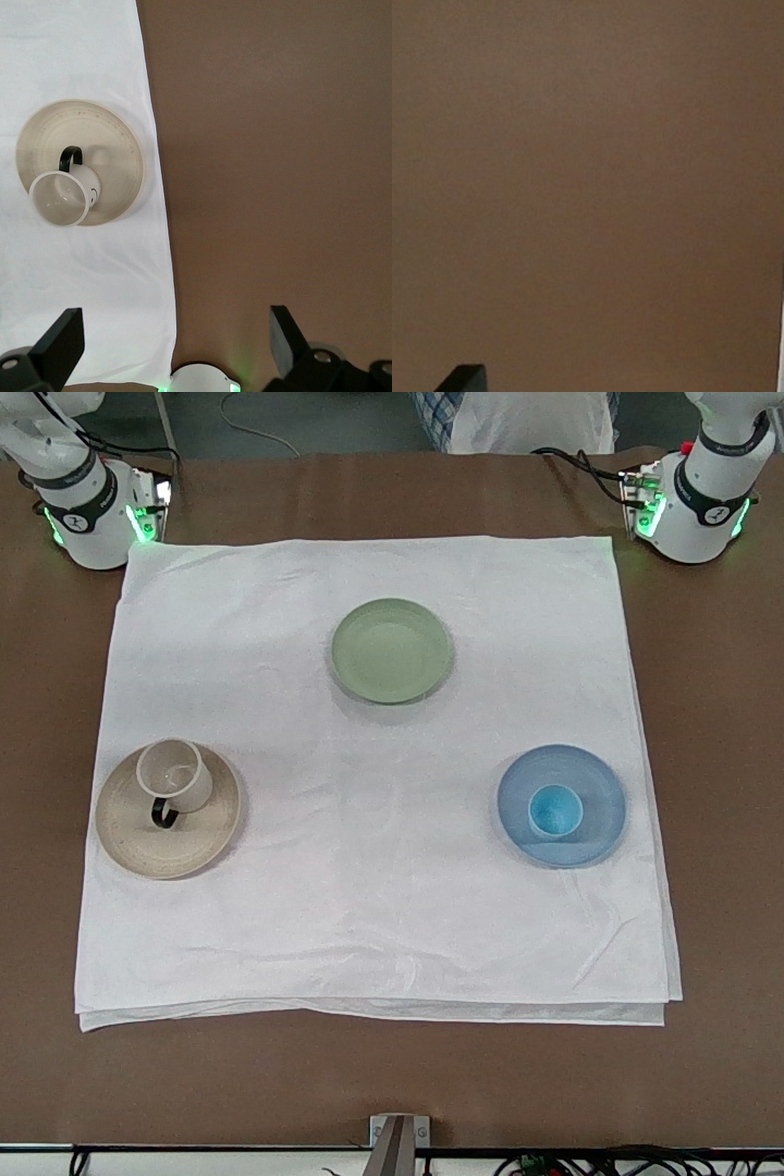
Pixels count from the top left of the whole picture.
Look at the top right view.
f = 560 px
The camera's distance to the spot at <541, 111> comes out to 63 centimetres.
Ranking the spot at <412, 358> and the spot at <727, 231> by depth, the farther comes out as the spot at <412, 358>.
The spot at <686, 102> has a depth from the camera of 58 centimetres.
Relative to the camera, the spot at <669, 391> sits at a depth of 64 centimetres.
Looking through the camera, the spot at <632, 263> is about 62 centimetres away.
The 3D distance between the spot at <412, 358> and the spot at <577, 280> comes to 23 centimetres.
From the viewpoint of this photo, the spot at <577, 280> is 64 centimetres away.
